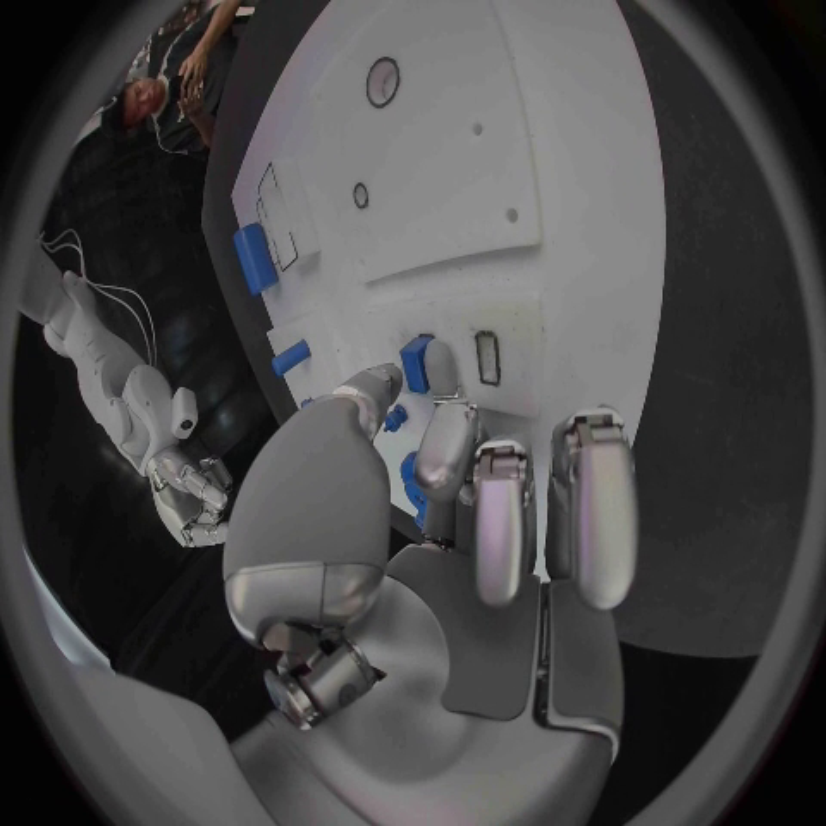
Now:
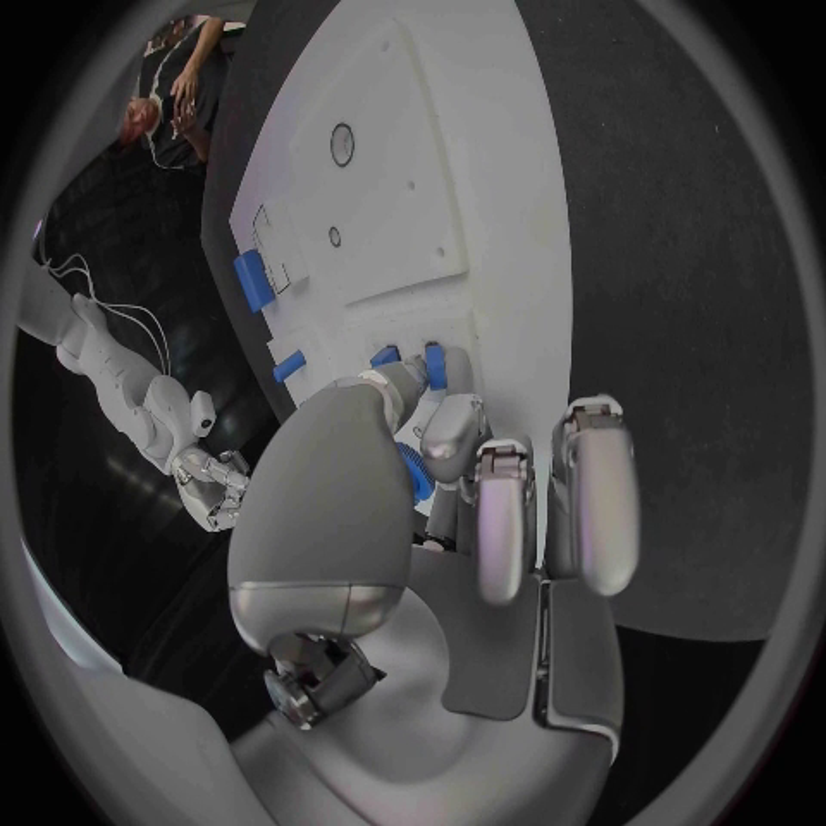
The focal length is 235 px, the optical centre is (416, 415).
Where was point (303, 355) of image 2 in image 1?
[308, 346]
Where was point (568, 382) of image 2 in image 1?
[644, 393]
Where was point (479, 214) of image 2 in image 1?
[561, 177]
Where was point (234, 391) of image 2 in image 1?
[231, 384]
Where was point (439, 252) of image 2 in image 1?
[510, 214]
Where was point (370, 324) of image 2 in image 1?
[400, 306]
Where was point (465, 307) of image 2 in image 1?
[533, 290]
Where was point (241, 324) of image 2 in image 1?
[240, 312]
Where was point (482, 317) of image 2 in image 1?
[553, 305]
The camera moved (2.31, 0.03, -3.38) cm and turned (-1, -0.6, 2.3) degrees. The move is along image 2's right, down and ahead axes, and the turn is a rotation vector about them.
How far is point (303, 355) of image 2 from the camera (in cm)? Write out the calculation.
Same point in image 1: (308, 346)
Lens distortion: too large to triangulate
Depth ≈ 24.9 cm
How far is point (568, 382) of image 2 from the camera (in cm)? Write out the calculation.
Same point in image 1: (644, 393)
Lens distortion: too large to triangulate
Depth ≈ 10.8 cm
